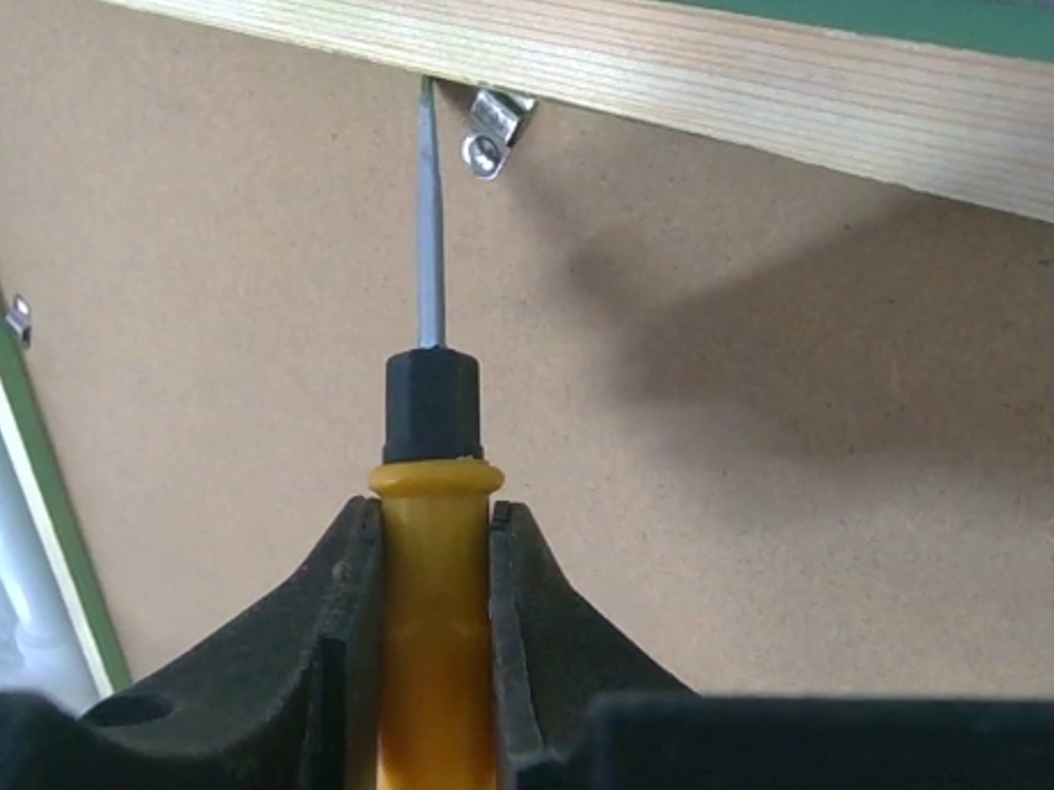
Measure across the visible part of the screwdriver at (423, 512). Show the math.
Real size: about 1.4 cm
Opposite edges: (382, 512), (487, 512)
Apparent size = 487 - 382 = 105 px
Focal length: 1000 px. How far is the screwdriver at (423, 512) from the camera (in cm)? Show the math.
Depth = focal length * real size / apparent size = 1000 * 1.4 / 105 = 13.3 cm
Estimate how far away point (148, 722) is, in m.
0.034
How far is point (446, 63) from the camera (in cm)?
13.9
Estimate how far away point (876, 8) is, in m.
0.110
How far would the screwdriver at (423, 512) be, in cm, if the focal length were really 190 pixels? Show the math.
Depth = focal length * real size / apparent size = 190 * 1.4 / 105 = 2.5 cm
